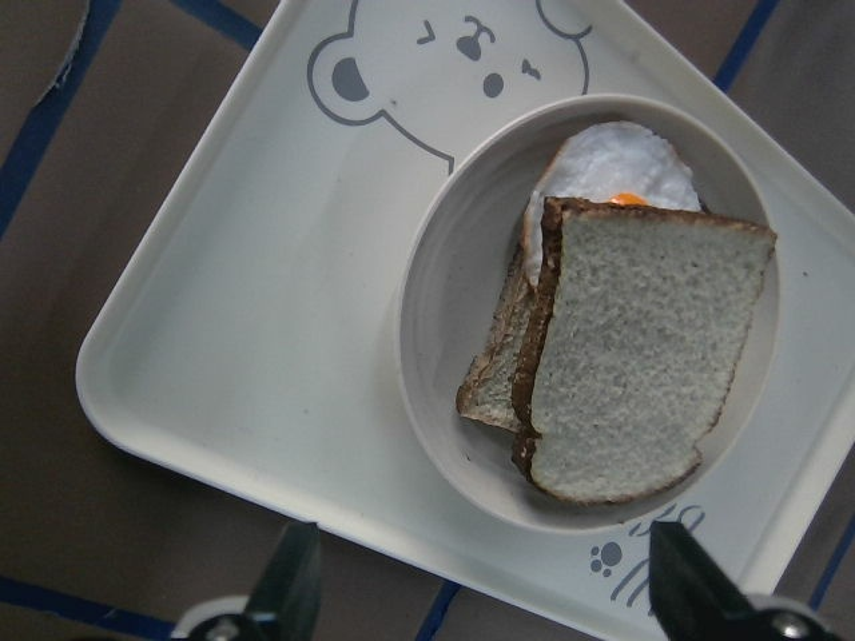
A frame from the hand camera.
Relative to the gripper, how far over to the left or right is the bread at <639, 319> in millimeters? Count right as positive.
73

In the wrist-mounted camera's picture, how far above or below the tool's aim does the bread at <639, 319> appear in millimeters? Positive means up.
49

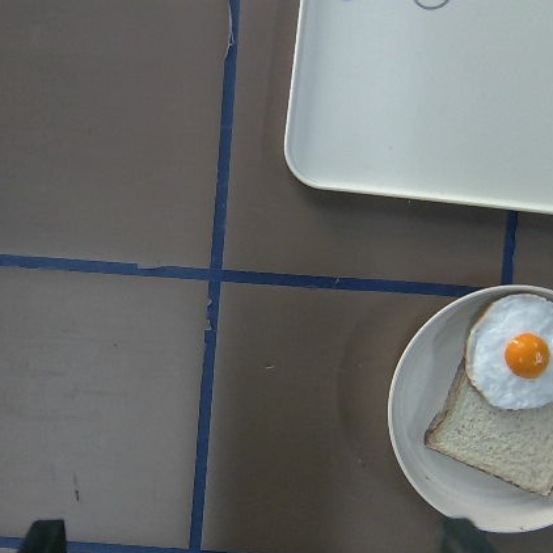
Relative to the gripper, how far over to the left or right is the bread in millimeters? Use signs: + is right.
246

